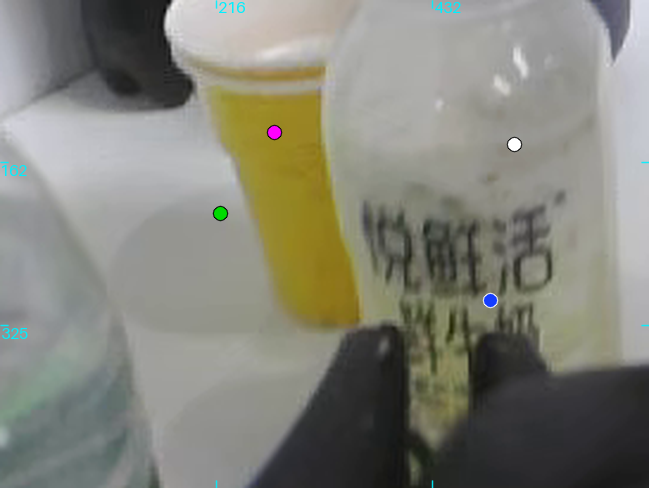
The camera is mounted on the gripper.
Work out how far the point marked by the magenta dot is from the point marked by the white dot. 9.9 centimetres
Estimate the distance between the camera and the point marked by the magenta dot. 27.8 centimetres
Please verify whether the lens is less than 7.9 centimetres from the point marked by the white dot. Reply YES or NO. NO
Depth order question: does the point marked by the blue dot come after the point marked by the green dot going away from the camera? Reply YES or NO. NO
